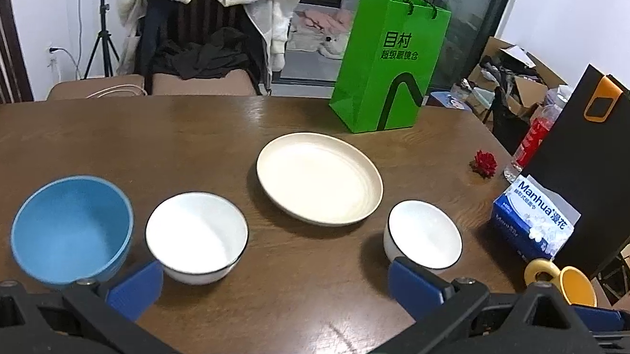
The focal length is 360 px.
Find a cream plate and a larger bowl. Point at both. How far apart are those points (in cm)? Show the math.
Cream plate: pixel (322, 180), depth ≈ 55.8 cm
Larger bowl: pixel (73, 228), depth ≈ 39.6 cm
Gap across the image ≈ 33.4 cm
Depth gap = 55.8 − 39.6 = 16.2 cm
Distance = √(gap across the image² + depth gap²) = √(33.4² + 16.2²) = 37.1 cm
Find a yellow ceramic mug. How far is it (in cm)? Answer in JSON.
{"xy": [570, 281], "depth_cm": 40.8}
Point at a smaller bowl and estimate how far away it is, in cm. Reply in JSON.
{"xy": [197, 234], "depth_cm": 42.6}
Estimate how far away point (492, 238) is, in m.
0.533
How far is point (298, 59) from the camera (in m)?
2.649
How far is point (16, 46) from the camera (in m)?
0.870
